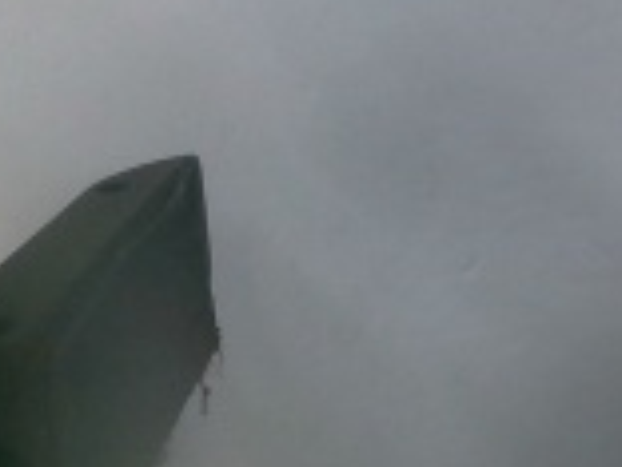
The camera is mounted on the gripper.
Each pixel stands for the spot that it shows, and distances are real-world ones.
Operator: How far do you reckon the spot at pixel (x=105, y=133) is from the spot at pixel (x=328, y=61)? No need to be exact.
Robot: 4 cm
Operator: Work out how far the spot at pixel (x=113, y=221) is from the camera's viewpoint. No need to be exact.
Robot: 9 cm
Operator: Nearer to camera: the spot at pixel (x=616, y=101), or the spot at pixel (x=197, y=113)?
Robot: the spot at pixel (x=616, y=101)
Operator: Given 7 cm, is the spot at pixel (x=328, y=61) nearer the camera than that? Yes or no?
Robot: no
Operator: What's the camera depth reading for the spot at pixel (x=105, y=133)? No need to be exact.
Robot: 15 cm
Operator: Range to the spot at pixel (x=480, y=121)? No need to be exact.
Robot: 13 cm
